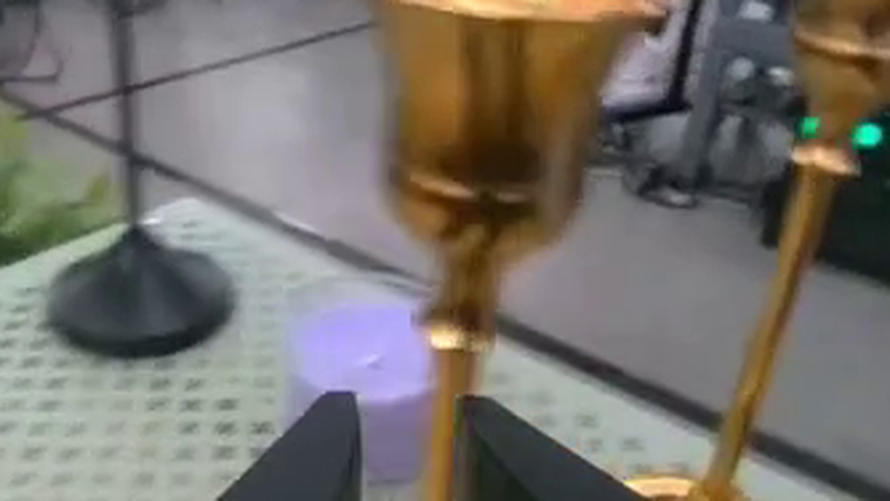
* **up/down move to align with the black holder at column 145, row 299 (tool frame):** Down: 2 inches.
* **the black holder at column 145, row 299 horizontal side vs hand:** Left.
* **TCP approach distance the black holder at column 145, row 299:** 7 inches.
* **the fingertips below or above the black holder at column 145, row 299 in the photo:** Below.
